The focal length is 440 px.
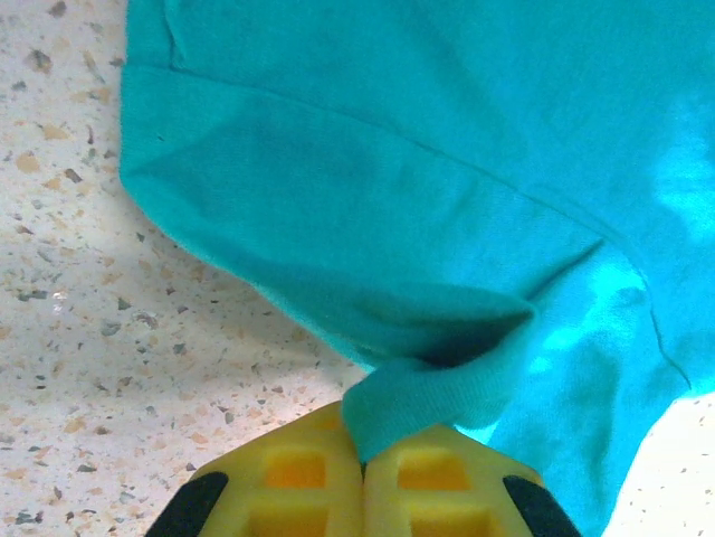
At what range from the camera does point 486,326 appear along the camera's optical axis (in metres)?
0.108

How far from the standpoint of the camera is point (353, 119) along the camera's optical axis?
94mm

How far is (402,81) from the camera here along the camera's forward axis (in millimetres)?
94

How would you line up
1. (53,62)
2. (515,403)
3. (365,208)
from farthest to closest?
(515,403)
(365,208)
(53,62)

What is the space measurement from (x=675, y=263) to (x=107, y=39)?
15.4 cm

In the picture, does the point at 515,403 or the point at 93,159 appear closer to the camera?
the point at 93,159

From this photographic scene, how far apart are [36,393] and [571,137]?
0.138 meters

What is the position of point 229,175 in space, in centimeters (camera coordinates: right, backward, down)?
(-2.6, -9.0, -1.9)

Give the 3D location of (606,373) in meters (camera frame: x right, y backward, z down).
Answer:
(0.075, -0.131, 0.032)

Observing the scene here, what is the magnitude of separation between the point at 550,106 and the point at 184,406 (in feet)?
0.374

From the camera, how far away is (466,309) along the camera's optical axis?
0.352 feet

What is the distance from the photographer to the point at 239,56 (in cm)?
8.4

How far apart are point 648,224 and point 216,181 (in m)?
0.117

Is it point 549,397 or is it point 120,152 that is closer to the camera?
point 120,152

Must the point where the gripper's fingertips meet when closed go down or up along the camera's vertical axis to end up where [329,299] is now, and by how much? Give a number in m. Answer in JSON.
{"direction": "up", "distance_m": 0.027}

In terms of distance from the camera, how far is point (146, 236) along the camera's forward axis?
0.088 meters

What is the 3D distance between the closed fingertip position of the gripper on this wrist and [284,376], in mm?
25

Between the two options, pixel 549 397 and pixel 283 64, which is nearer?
pixel 283 64

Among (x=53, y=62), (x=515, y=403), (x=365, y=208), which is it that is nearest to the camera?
(x=53, y=62)

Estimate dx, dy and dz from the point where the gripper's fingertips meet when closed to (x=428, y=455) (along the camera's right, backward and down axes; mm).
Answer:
(10, 23, -4)

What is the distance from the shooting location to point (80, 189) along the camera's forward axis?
3.24 inches

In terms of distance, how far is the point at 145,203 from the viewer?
3.30 inches

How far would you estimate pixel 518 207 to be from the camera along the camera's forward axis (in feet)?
0.360

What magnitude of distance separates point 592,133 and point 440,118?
0.043 metres

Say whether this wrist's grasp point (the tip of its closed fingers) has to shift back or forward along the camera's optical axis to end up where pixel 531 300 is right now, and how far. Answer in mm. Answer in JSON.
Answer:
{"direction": "forward", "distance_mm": 24}

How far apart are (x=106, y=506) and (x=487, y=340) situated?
0.337ft

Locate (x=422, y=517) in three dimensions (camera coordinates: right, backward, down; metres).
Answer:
(0.009, -0.058, 0.033)
